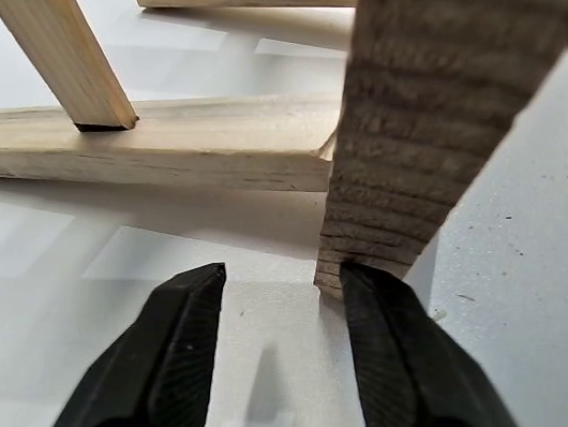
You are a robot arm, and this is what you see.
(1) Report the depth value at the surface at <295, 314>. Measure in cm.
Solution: 11.1 centimeters
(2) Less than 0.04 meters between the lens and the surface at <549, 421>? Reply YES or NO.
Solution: NO
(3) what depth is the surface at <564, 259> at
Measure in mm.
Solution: 115 millimeters
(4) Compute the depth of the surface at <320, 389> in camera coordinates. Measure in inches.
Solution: 3.7 inches
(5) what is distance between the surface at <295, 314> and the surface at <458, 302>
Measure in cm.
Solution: 5.4 centimeters
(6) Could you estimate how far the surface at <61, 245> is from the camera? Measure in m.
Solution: 0.137 meters
